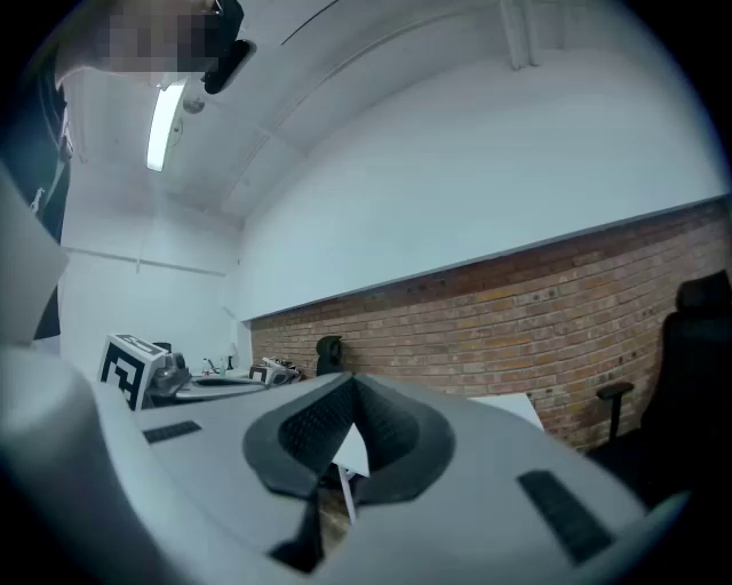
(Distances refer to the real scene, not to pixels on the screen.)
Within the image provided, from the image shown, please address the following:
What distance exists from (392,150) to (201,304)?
2466 millimetres

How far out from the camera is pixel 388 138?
98.6 cm

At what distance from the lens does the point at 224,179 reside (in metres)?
1.54

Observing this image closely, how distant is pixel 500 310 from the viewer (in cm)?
70.4

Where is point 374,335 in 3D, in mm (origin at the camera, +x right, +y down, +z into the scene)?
(63, 266, 1055)

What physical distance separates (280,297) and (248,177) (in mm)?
1554

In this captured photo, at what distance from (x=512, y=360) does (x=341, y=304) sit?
1.06m

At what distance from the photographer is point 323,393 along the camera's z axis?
0.271 feet

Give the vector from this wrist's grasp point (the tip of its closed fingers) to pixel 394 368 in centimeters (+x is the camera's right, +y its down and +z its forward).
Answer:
(18.0, 39.1, 85.4)

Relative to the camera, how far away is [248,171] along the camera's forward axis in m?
1.55

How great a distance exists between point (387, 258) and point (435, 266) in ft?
0.84

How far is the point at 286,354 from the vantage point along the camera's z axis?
1532mm

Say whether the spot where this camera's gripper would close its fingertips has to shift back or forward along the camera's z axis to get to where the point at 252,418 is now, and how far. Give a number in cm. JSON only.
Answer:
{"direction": "back", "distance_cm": 5.5}

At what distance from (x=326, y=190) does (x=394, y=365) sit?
135.2 cm

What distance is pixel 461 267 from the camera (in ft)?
2.70

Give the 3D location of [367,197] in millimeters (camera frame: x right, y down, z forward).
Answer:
(22, -604, 1025)

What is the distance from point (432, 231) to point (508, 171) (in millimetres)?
500

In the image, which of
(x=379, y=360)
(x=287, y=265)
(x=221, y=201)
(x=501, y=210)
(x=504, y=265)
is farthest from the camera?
(x=221, y=201)

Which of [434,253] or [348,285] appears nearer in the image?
[434,253]

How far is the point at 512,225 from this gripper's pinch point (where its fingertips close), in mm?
883

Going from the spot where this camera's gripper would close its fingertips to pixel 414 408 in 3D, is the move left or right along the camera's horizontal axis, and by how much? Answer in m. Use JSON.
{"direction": "right", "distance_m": 0.030}

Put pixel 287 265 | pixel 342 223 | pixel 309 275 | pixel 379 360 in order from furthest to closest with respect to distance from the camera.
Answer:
pixel 287 265 > pixel 309 275 > pixel 342 223 > pixel 379 360

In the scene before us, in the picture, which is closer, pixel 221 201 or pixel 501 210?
pixel 501 210

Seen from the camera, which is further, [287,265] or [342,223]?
[287,265]

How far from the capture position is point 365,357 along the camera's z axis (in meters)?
1.07

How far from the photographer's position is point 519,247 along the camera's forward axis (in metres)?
0.59

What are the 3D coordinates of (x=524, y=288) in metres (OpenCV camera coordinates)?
(0.751, -0.018, 0.650)
